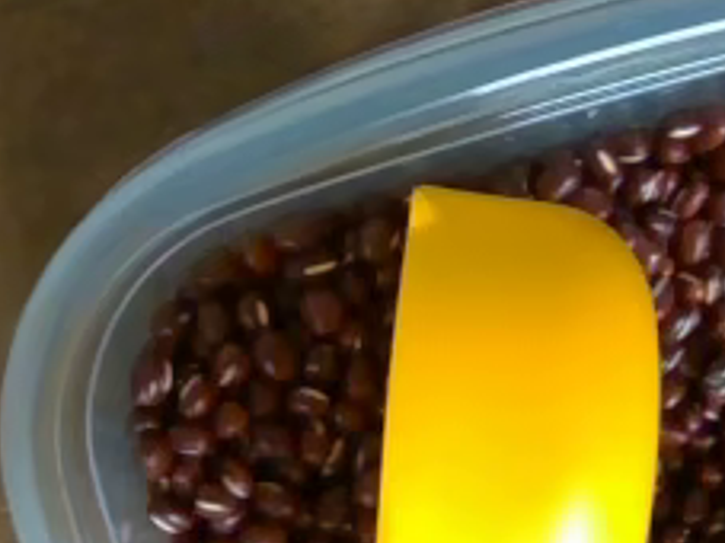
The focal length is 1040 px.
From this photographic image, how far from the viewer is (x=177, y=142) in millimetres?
202

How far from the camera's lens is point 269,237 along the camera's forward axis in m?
0.15

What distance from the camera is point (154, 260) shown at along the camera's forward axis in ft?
0.43

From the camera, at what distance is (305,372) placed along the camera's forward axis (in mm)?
154

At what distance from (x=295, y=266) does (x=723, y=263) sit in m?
0.07

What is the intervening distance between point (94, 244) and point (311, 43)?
0.09 m

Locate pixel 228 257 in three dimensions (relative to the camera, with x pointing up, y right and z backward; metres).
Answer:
(0.002, -0.019, -0.152)

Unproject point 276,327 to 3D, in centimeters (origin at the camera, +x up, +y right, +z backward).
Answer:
(-0.9, -1.3, -15.4)

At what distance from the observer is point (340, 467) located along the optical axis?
155 millimetres

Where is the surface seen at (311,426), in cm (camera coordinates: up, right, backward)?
(-2.3, -0.7, -15.4)

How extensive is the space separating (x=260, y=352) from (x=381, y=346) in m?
0.02

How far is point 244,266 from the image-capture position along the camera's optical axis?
153 millimetres

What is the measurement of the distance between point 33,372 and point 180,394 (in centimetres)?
2.8

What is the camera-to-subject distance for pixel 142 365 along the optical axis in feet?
0.49

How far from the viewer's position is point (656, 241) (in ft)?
0.53

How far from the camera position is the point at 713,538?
6.71 inches
